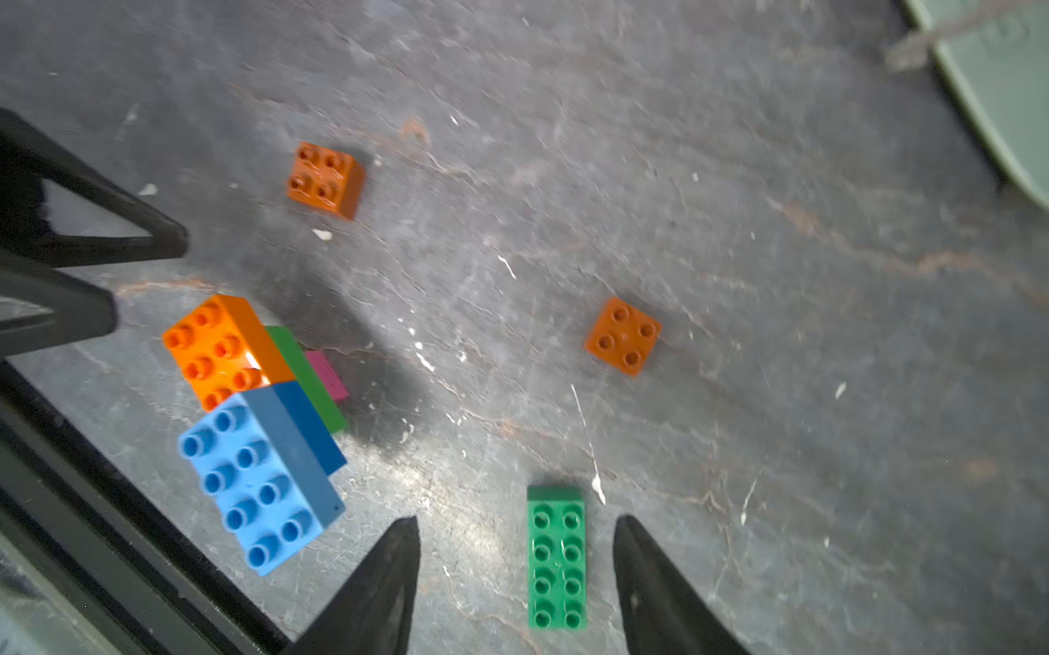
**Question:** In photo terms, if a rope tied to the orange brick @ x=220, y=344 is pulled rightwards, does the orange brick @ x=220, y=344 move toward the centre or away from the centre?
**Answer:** Toward the centre

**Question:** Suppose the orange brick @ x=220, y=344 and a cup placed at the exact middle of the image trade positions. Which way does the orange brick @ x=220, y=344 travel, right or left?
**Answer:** Right

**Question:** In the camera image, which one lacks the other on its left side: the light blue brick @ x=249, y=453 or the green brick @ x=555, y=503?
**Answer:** The light blue brick

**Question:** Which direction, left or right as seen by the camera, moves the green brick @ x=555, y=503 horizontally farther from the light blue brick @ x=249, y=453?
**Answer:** Right

